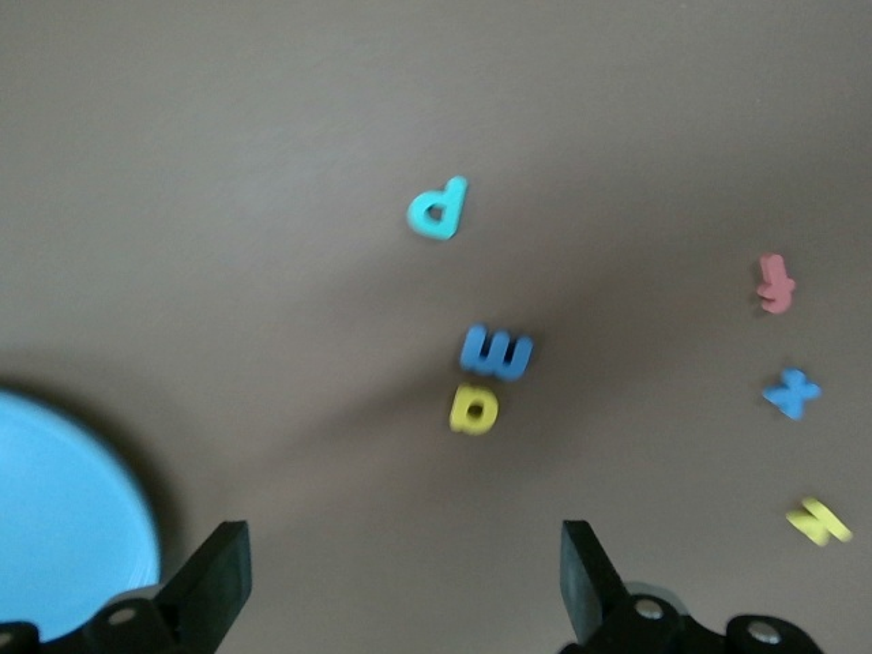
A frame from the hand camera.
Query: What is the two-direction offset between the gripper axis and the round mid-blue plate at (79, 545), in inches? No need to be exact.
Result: left: 8 in; down: 3 in
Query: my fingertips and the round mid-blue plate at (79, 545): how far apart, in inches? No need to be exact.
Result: 10 in
